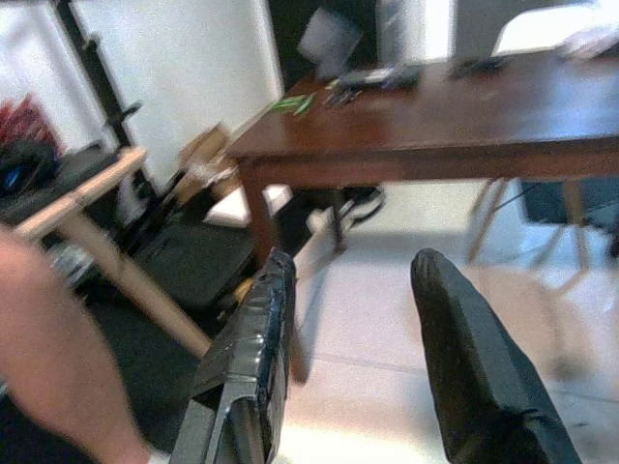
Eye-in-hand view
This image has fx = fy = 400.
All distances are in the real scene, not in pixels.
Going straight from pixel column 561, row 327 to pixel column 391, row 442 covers 0.573 metres.
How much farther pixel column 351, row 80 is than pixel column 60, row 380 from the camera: 0.441 metres.
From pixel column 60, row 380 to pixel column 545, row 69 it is 1.048 metres.
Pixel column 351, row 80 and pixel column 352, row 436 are 0.837 metres apart.
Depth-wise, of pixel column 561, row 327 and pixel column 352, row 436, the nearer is pixel column 352, row 436.
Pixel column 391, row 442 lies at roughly 0.894 metres from the camera.
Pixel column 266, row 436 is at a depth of 0.065 metres.
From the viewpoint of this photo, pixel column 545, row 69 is 0.853 metres away.
